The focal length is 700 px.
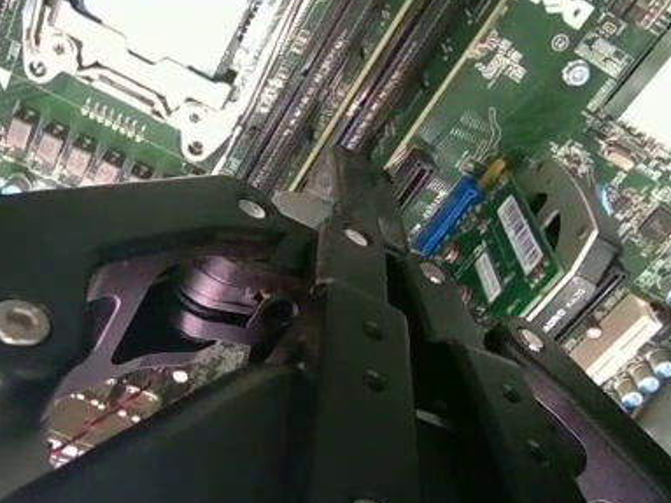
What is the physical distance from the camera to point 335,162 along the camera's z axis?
0.529 ft

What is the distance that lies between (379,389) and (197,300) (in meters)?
0.039

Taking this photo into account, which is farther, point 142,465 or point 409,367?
point 409,367

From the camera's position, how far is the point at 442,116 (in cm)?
22.6

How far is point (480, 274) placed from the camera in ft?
0.675

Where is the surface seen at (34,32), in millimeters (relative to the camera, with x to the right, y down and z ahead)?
(-92, -67, 205)

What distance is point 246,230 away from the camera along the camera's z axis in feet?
0.375

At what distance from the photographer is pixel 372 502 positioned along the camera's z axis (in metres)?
0.069

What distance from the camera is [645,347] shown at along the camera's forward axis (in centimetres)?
27.7

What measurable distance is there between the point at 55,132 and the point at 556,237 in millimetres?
160

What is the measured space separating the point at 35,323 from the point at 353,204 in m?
0.081

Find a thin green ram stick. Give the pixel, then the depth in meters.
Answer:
[398, 20], 0.205 meters

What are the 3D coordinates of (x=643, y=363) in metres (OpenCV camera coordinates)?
(0.120, 0.044, 0.277)

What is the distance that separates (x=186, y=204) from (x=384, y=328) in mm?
37

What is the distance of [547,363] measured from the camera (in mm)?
122

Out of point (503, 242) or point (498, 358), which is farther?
point (503, 242)

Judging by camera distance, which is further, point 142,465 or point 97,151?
point 97,151

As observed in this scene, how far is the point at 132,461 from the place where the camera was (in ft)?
0.223
